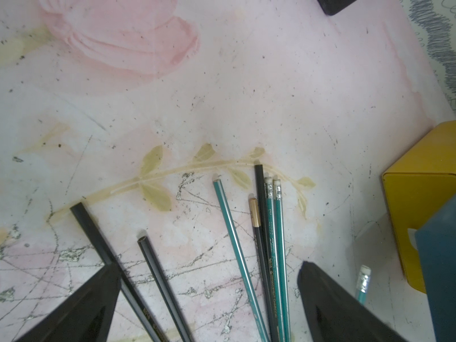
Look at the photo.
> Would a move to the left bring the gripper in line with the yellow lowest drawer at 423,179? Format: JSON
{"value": false}
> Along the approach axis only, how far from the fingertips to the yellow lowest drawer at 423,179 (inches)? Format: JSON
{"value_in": 5.5}
